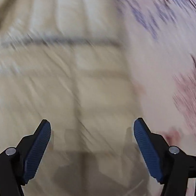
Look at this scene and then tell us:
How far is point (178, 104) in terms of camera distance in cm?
18.7

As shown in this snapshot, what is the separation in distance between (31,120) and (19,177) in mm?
90

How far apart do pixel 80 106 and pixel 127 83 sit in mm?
60

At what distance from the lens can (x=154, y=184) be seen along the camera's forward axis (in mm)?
131

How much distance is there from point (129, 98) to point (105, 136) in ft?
0.157

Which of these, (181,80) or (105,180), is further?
(181,80)

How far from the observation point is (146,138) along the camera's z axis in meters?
0.094

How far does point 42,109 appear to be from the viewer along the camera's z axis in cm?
14.9

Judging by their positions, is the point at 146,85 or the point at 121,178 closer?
the point at 121,178

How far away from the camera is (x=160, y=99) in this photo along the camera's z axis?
0.616ft

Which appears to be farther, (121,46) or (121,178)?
(121,46)

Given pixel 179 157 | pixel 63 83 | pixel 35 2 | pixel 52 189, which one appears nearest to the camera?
pixel 179 157

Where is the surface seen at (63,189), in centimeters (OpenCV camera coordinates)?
(-3.3, 9.5, 12.8)

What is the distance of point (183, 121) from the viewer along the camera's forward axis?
18.0cm

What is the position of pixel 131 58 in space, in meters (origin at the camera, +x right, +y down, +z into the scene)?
(0.049, -0.057, 0.206)

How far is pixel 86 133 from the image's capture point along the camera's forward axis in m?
0.146

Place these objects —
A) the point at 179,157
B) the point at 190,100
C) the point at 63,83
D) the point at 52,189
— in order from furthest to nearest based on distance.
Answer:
the point at 190,100
the point at 63,83
the point at 52,189
the point at 179,157

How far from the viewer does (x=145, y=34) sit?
0.222 meters

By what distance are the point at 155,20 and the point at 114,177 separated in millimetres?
262

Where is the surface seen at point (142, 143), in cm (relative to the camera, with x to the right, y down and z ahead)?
(3.2, 3.4, 10.2)

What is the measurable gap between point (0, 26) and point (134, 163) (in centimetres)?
29.6

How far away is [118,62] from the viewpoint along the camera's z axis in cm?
17.7

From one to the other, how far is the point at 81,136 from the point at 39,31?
165 millimetres
